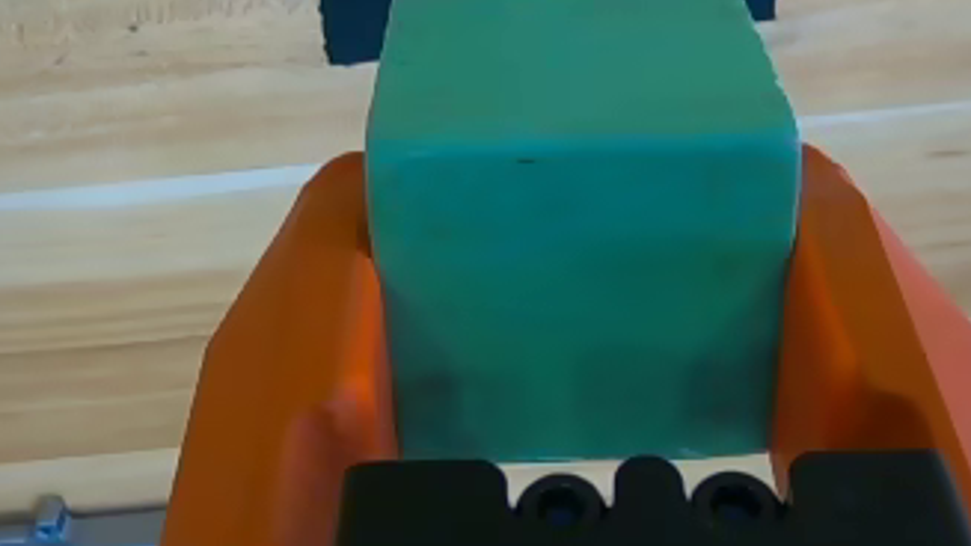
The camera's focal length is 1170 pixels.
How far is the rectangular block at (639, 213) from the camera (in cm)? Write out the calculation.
Real span ≈ 4.0 cm
Opposite edges: (371, 220), (795, 210)
Span in pixels = sqrt((795 - 371)^2 + (220 - 210)^2) = 424 px
Distance from the camera = focal length * real span / span in pixels = 1170 * 4.0 / 424 = 11.0 cm
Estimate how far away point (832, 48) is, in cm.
27.2
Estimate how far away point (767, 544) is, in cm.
7.1
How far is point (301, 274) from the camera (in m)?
0.109
